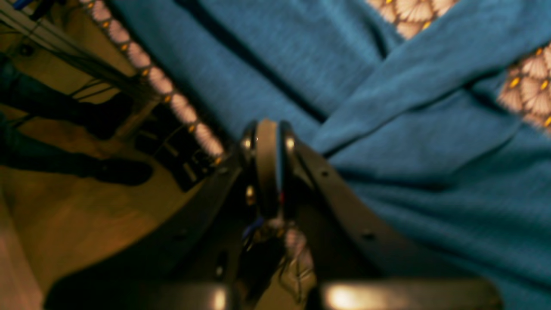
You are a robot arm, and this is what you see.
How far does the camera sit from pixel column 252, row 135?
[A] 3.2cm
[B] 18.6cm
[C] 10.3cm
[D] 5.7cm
C
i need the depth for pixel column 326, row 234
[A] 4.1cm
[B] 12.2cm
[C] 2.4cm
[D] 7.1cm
D
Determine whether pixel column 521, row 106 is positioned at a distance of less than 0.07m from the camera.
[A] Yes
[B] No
B
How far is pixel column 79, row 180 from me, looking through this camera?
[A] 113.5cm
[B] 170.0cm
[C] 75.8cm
A
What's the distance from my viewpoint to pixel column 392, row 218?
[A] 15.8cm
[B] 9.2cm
A
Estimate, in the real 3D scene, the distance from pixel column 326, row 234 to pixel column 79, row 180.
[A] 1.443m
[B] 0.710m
A
